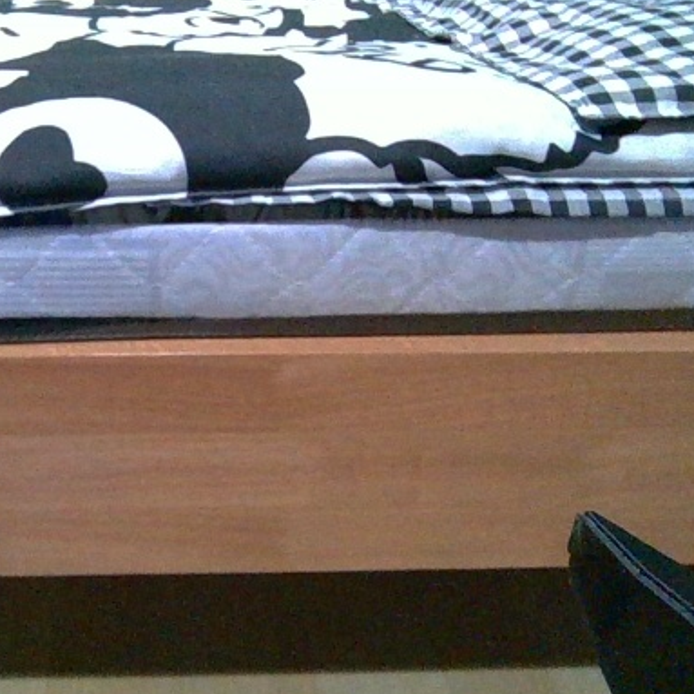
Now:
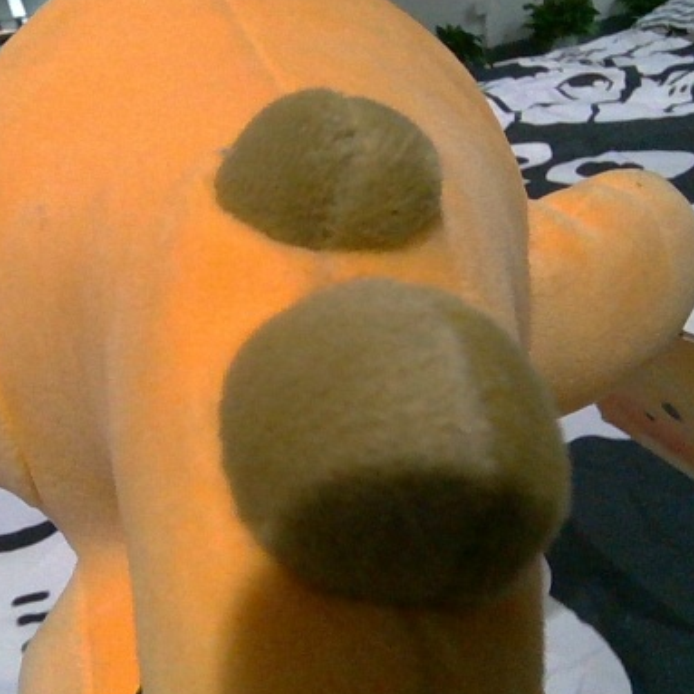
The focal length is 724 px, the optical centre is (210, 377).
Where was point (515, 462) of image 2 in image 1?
moved
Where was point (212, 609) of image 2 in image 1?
out of view
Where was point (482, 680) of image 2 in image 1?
on the gripper
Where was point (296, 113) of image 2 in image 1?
out of view
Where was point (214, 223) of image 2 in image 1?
out of view
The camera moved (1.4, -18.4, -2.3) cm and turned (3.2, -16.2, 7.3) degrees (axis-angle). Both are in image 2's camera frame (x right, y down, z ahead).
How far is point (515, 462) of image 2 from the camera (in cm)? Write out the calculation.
In image 1: it moved, so can't triangulate
Depth by eye ≈ 4.8 cm
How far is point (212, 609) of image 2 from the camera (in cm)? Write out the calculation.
In image 1: out of view, so can't triangulate
Depth by eye ≈ 5.6 cm
